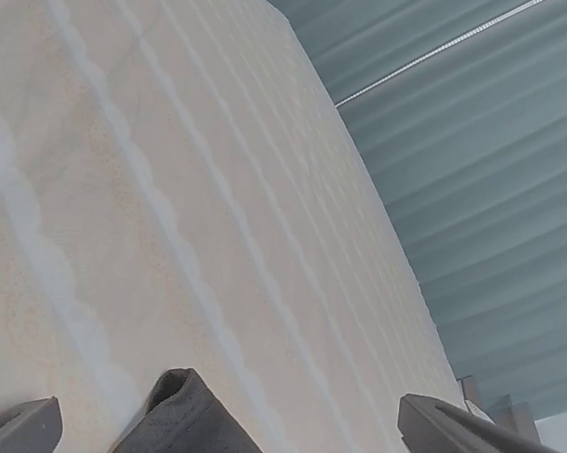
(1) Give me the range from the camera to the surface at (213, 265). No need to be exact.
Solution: 21cm
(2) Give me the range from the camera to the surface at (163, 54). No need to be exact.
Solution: 26cm
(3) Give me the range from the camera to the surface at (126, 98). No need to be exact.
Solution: 20cm
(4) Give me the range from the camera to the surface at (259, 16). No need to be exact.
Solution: 69cm
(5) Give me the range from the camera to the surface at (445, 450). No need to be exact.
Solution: 7cm
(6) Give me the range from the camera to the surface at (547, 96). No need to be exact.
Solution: 114cm
